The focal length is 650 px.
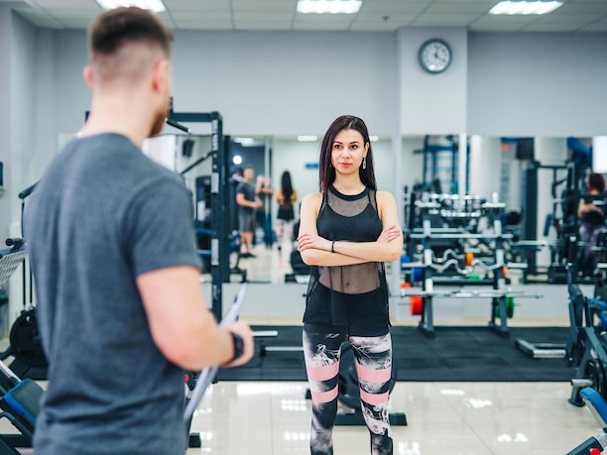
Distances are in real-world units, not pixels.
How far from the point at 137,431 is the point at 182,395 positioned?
15 cm

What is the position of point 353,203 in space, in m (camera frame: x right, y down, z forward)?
(0.19, -0.09, 2.43)

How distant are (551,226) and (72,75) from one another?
5591 mm

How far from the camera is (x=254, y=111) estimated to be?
7.03 m

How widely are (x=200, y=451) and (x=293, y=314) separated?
374 cm

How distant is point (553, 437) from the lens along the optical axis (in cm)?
364

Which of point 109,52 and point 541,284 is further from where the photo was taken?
point 541,284

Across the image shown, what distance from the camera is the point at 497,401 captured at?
4.25 m

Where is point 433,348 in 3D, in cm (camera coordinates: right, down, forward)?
(114, 106, 567)

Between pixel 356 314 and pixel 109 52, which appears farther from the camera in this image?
pixel 356 314

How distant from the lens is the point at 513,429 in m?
3.75

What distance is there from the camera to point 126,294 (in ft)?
3.35

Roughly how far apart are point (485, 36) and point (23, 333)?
5524mm

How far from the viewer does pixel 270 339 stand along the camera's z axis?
235 inches

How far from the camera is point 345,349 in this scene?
12.4ft

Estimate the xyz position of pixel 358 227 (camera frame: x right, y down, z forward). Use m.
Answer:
(0.20, 0.00, 2.39)

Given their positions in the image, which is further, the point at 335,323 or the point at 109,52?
the point at 335,323

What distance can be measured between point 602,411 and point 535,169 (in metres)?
5.01

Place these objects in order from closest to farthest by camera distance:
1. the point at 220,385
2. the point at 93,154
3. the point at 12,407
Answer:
the point at 93,154 < the point at 12,407 < the point at 220,385

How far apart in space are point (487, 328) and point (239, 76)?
12.1 feet

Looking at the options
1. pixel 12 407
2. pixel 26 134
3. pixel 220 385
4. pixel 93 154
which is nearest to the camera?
pixel 93 154

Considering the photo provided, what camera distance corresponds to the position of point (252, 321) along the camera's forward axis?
6850 millimetres

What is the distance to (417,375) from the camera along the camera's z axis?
480cm
